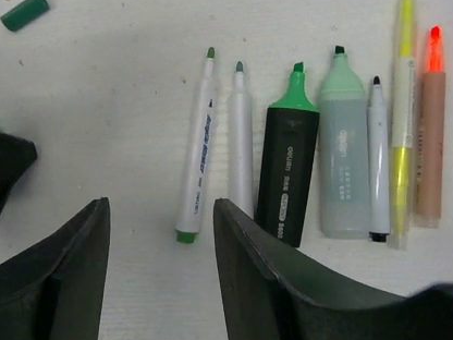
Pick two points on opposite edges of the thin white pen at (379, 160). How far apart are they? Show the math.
Actual span ≈ 8.6 cm
Edges: (378, 76), (380, 240)
Span in the image = √((380 − 378)² + (240 − 76)²) = 164 px
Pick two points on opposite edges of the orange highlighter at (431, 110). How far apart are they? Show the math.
Actual span ≈ 10.5 cm
Edges: (427, 226), (435, 26)
Span in the image = √((435 − 427)² + (226 − 26)²) = 200 px
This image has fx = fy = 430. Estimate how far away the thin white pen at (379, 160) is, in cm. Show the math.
Distance = focal length × actual span ÷ span in the image = 430 × 8.6 ÷ 164 = 22.5 cm
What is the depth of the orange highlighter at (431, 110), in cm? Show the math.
Distance = focal length × actual span ÷ span in the image = 430 × 10.5 ÷ 200 = 22.6 cm
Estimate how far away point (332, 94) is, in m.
0.227
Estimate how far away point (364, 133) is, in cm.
22.2
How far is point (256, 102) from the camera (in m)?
0.245
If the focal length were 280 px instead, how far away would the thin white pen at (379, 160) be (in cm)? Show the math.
Distance = focal length × actual span ÷ span in the image = 280 × 8.6 ÷ 164 = 14.7 cm
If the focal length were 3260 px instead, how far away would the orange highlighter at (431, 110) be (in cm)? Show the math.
Distance = focal length × actual span ÷ span in the image = 3260 × 10.5 ÷ 200 = 171.2 cm
